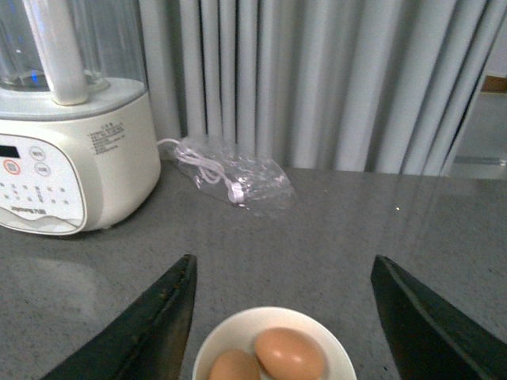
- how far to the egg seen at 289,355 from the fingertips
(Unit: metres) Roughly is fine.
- Around 0.18 metres
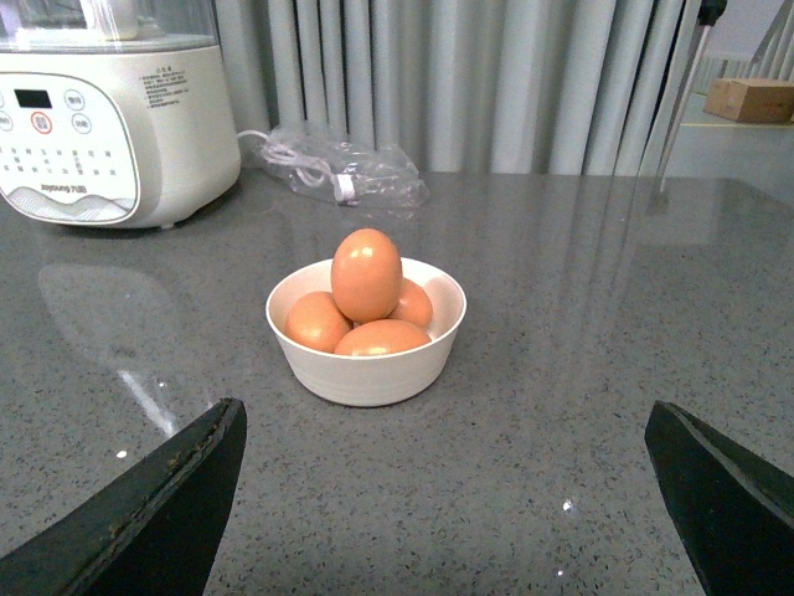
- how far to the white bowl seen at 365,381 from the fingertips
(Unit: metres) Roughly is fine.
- Around 0.16 metres
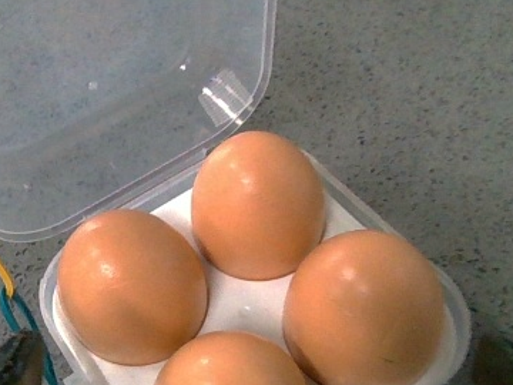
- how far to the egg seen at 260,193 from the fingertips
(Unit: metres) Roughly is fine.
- Around 0.07 metres
